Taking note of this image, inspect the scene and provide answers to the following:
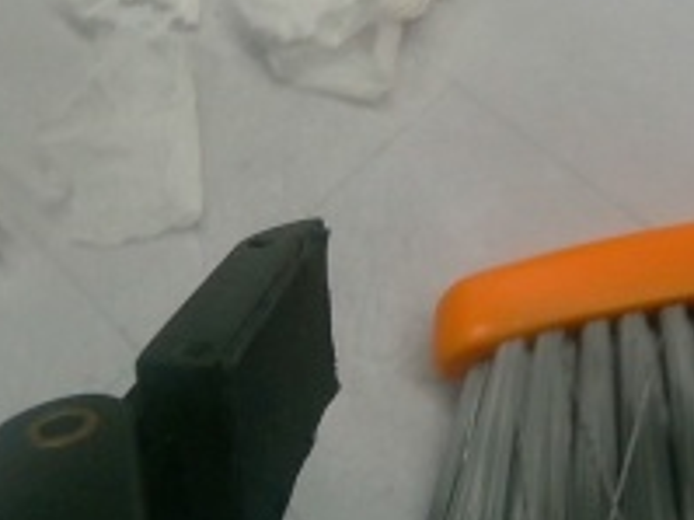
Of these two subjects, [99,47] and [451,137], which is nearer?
[451,137]

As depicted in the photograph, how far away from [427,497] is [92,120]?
0.12 m

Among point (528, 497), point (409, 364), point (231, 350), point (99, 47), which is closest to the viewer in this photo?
point (231, 350)

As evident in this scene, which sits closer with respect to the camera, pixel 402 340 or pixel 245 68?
pixel 402 340

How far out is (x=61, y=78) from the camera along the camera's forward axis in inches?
7.64

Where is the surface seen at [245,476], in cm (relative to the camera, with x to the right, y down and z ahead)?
(-0.9, 2.0, 7.4)

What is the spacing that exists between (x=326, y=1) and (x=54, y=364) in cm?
9.8

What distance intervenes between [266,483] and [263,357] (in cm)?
1.3

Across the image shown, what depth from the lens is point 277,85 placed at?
0.18 metres

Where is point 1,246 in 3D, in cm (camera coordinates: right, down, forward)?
(-7.2, -0.3, 17.6)

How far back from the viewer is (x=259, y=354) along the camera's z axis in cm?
7.9

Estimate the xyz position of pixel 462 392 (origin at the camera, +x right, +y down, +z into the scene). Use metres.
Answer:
(0.022, 0.025, 0.143)

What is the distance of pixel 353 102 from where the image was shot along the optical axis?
0.591 ft

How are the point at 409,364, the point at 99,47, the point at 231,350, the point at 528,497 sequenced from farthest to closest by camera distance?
1. the point at 99,47
2. the point at 409,364
3. the point at 528,497
4. the point at 231,350

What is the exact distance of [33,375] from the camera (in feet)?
0.54

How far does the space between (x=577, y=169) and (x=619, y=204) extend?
13 millimetres

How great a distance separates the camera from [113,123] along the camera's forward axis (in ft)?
0.61

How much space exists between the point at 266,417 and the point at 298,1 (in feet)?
0.42

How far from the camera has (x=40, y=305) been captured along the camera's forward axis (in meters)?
0.17

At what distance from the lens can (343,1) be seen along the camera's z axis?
180mm

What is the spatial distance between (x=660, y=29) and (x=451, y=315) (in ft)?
0.32

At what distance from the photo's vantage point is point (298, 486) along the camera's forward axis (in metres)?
0.15

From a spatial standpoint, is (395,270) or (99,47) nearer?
(395,270)
